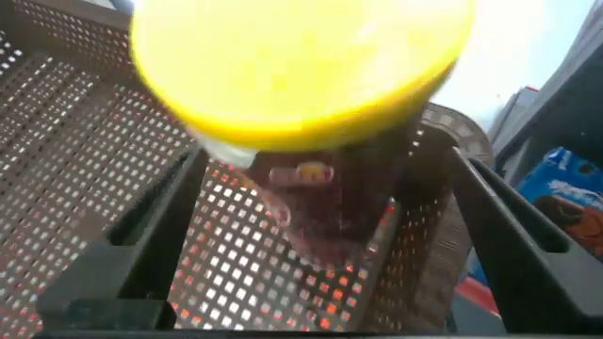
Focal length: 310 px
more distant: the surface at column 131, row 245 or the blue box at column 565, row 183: the blue box at column 565, row 183
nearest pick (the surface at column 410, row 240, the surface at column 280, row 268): the surface at column 410, row 240
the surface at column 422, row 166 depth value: 25 centimetres
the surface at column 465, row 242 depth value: 19 centimetres
